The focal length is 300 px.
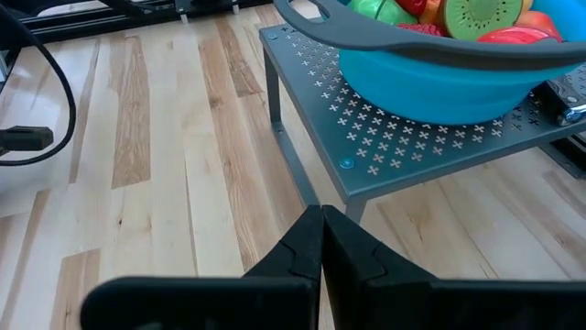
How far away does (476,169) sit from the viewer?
357 millimetres

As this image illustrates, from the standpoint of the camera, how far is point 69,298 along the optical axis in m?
0.279

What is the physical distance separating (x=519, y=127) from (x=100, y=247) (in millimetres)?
395

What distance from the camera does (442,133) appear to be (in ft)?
0.687

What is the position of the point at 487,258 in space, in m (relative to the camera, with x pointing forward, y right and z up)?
(0.290, 0.190, -0.091)

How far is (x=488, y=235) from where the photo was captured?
30.5 cm

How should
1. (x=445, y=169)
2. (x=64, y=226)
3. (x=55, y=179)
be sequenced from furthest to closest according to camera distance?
(x=55, y=179) > (x=64, y=226) > (x=445, y=169)

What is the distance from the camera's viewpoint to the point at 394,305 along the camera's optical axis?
1.82 inches

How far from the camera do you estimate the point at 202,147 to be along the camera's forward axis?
39.4cm

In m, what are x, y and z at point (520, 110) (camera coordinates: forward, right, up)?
(0.220, 0.169, 0.042)

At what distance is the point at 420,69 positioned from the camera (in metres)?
0.154

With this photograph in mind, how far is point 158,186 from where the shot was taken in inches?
14.04

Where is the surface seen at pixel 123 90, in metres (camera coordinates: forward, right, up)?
(0.475, -0.275, 0.122)

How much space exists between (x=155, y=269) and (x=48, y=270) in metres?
0.109

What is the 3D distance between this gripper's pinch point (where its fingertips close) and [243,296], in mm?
76

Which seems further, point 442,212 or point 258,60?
point 258,60

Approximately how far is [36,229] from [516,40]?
1.513 feet

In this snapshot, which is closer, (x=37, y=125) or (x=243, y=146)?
(x=243, y=146)

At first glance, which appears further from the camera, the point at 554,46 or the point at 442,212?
the point at 442,212

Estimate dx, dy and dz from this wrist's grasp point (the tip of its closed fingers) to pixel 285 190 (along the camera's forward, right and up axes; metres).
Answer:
(0.240, -0.021, -0.010)

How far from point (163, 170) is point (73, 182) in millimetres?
110

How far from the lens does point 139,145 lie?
399 mm

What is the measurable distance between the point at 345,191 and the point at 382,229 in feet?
0.498

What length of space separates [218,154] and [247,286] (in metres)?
0.363

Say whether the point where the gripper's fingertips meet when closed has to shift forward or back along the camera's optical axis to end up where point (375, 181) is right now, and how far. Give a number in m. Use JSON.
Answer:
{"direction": "forward", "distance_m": 0.077}

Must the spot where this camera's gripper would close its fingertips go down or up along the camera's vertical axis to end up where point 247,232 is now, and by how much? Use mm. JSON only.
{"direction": "down", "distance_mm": 52}

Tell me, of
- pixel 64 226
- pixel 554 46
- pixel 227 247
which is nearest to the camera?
pixel 554 46
